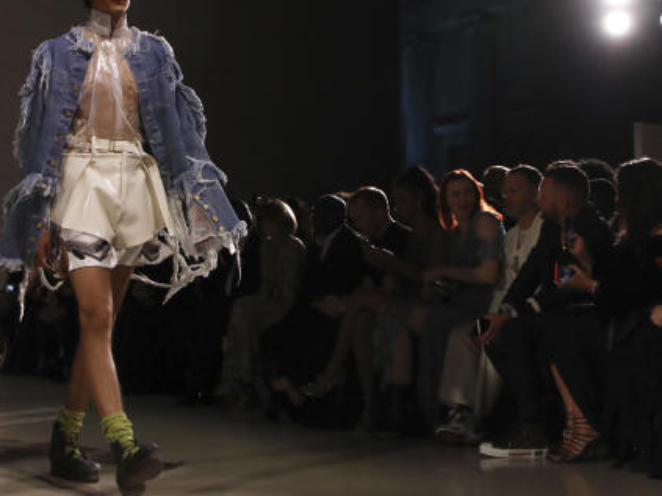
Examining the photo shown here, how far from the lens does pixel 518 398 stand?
19.3 ft

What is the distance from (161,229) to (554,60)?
969 inches

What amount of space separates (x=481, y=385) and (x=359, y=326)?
2.85 ft

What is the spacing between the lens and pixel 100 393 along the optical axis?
4.51 meters

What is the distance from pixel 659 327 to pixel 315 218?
2.92 m

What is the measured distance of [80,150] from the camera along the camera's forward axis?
4645 mm

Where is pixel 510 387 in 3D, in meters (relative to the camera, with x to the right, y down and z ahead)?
(0.84, 0.65, 5.99)

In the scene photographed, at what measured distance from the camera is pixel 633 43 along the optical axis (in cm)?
2526

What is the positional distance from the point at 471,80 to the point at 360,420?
24.7 meters

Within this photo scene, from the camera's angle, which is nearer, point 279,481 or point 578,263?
point 279,481

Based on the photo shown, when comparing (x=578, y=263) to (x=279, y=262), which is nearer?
(x=578, y=263)

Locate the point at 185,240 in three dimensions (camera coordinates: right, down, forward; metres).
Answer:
(-0.54, -0.03, 4.76)

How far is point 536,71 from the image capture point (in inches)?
1140

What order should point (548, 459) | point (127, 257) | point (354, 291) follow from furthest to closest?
1. point (354, 291)
2. point (548, 459)
3. point (127, 257)

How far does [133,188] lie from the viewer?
466 centimetres

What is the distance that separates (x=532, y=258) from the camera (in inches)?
238

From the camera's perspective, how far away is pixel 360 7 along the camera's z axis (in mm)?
20238

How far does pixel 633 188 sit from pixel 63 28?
11477mm

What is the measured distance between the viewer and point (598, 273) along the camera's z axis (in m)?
5.59

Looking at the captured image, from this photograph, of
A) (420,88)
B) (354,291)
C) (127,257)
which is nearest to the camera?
(127,257)

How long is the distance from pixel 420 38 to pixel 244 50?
15.4 metres

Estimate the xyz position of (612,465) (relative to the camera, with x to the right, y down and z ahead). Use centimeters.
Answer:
(119, 92, 544)

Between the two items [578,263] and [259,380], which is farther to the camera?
[259,380]
